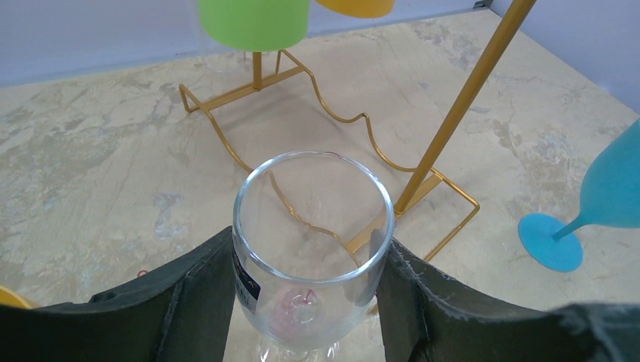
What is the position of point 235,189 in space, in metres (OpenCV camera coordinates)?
(-0.100, 0.006, 0.365)

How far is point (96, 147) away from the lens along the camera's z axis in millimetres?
374

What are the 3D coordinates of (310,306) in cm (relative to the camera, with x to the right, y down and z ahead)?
(-0.4, 3.5, 9.2)

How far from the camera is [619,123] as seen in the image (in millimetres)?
536

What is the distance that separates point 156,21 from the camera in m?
0.47

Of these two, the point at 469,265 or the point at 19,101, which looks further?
the point at 19,101

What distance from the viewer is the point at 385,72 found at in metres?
0.54

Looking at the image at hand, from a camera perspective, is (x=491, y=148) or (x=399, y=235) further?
(x=491, y=148)

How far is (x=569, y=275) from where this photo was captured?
35.4 cm

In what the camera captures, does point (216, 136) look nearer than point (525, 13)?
No

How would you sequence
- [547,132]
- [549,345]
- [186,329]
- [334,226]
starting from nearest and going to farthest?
1. [549,345]
2. [186,329]
3. [334,226]
4. [547,132]

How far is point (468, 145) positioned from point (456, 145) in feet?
0.06

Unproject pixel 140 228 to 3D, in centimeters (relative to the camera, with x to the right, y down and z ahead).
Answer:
(-18.5, 4.5, 32.3)

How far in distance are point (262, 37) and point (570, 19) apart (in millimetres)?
732

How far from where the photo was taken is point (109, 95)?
0.42m

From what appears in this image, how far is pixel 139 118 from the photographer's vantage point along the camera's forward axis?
0.41m

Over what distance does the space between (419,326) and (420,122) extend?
16.75 inches

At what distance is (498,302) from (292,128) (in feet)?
1.25

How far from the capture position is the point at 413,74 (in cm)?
54.1

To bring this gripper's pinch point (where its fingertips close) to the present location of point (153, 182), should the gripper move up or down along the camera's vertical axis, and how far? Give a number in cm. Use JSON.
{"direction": "up", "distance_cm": 2.6}

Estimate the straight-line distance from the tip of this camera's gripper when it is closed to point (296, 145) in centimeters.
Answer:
27.8

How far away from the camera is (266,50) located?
0.745ft

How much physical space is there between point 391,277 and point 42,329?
0.09 metres

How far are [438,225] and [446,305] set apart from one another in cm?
31.9

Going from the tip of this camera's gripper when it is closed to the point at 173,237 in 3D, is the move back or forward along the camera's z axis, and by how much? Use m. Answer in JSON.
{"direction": "forward", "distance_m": 0.175}

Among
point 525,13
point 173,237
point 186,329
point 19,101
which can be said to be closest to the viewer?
point 186,329

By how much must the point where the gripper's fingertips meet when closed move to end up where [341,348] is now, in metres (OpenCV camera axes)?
(0.022, 0.120, 0.135)
